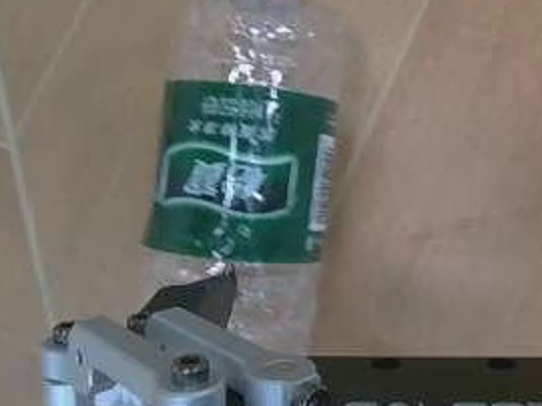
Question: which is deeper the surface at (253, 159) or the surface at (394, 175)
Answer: The surface at (394, 175).

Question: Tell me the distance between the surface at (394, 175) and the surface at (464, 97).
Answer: 4.0 cm.

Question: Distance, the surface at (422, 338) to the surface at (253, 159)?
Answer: 9.4 cm.

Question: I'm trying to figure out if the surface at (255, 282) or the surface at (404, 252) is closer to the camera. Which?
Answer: The surface at (255, 282).

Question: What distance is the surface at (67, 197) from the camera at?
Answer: 33.7 cm.

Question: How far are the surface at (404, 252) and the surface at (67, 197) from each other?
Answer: 14.1 cm.

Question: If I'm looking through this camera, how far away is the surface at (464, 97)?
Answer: 29.1 cm.

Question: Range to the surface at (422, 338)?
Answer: 28.3 cm.

